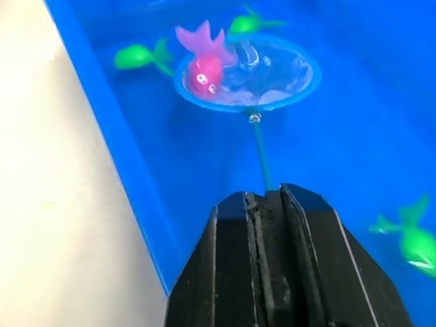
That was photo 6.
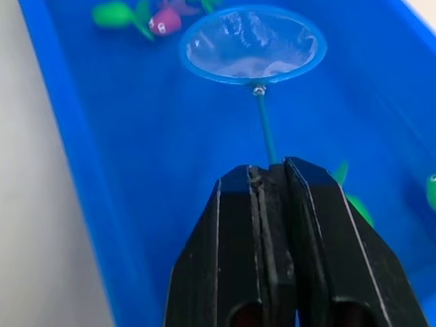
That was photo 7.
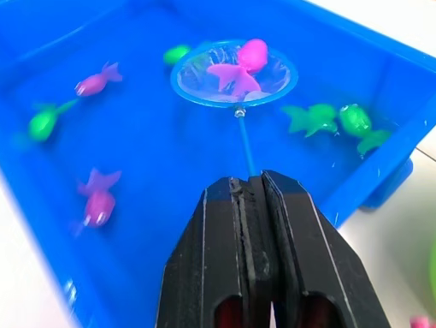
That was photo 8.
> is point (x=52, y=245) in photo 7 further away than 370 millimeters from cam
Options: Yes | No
No
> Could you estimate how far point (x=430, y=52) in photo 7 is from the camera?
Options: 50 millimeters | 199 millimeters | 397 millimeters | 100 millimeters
199 millimeters
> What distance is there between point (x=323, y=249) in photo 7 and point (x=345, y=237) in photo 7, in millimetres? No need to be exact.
5 millimeters.
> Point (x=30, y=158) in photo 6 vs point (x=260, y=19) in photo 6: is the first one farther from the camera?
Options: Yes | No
No
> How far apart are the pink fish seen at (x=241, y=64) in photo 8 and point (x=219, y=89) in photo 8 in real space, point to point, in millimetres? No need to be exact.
20 millimeters.
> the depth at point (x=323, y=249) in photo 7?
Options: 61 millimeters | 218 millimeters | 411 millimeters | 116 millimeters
61 millimeters
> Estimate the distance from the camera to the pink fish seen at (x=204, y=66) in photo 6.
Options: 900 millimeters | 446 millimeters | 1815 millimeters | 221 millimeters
221 millimeters
